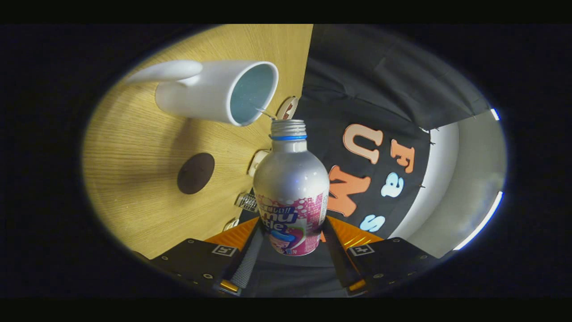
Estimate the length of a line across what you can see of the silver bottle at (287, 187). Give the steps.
True size ≈ 6.3 cm
Endpoints: (253, 185), (328, 190)
Size in pixels = √((328 - 253)² + (190 - 185)²) = 75 px
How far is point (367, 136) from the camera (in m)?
0.780
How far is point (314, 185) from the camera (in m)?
0.108
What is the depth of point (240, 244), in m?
0.088
